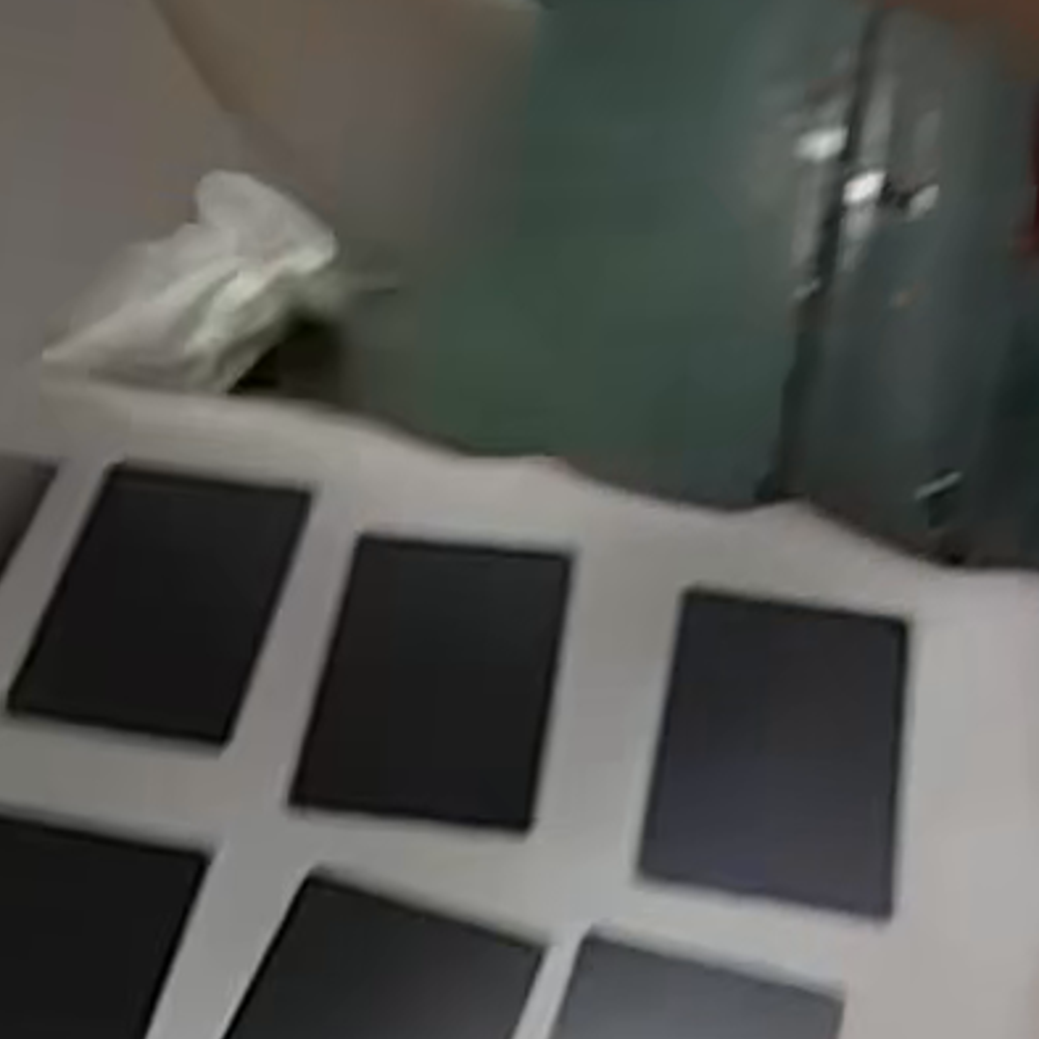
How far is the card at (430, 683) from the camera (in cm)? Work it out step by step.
Endpoints: (449, 541), (408, 820)
Actual span: about 6.4 cm
Span in the image = sqrt((449 - 408)^2 + (820 - 541)^2) = 282 px
Focal length: about 1930 px
Distance = focal length * actual span / span in the image = 1930 * 6.4 / 282 = 43.8 cm
